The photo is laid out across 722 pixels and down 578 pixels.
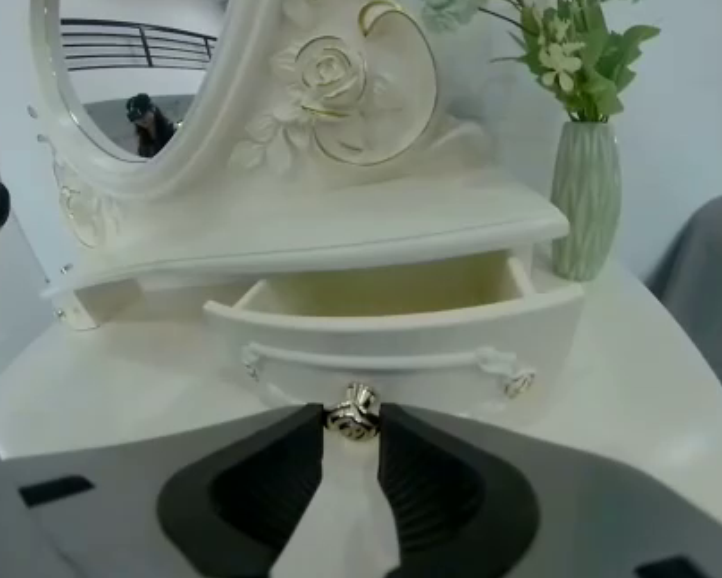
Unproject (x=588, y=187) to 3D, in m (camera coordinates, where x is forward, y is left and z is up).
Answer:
(0.153, -0.163, 0.069)

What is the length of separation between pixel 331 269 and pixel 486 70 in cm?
19.5

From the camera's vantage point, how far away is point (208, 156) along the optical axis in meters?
0.24

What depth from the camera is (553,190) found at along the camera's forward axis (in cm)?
18.2

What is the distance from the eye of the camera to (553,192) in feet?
0.60

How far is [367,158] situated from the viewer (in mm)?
221

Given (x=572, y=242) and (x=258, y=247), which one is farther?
(x=572, y=242)

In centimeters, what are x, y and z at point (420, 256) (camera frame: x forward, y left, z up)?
(12.3, -2.8, 1.5)

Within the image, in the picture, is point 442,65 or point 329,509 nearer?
point 329,509

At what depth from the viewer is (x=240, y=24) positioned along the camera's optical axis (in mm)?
160

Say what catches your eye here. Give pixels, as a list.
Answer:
- metal knob (354, 414)

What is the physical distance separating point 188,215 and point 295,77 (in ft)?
0.73

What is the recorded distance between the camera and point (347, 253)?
0.13 metres

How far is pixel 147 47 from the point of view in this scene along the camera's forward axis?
0.19m

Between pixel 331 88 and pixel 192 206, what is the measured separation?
0.23 m

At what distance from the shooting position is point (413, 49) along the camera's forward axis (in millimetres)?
160

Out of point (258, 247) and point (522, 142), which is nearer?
point (258, 247)

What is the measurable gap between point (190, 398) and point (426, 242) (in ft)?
0.70
